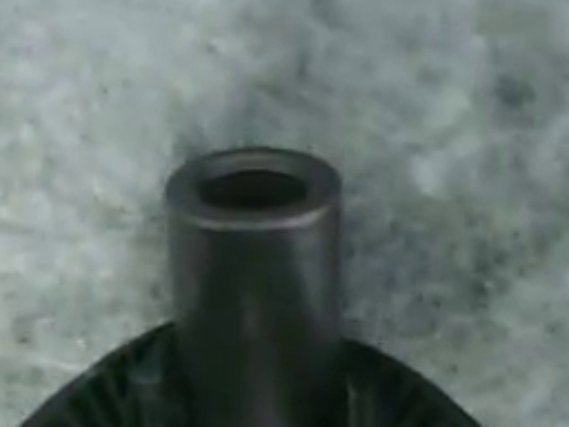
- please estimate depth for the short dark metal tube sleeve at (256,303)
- about 10.4 cm
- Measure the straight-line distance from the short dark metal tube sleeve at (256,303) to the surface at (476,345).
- about 3.5 cm
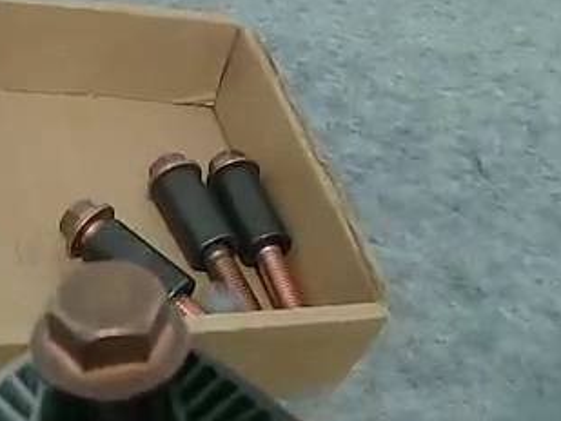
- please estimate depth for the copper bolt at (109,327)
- about 10.8 cm
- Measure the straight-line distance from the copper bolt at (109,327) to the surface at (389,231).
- about 25.7 cm
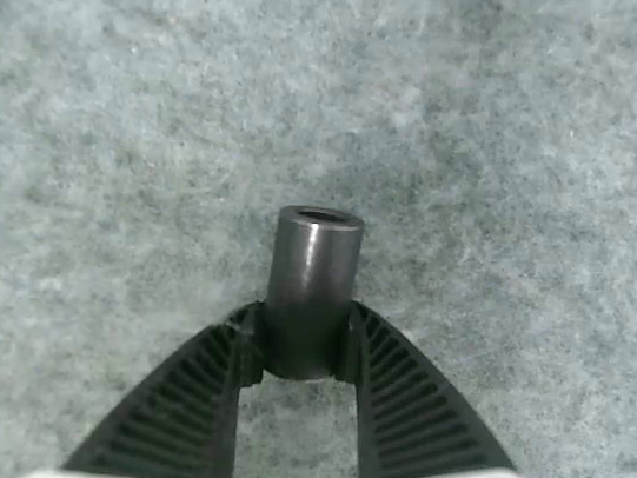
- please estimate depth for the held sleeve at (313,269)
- about 11.5 cm
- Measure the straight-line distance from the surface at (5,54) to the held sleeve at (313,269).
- about 9.1 cm
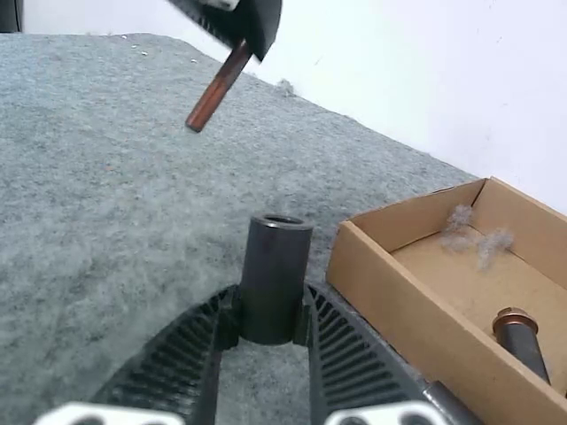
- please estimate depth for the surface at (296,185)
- about 34.9 cm
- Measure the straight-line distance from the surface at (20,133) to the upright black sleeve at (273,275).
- about 29.2 cm
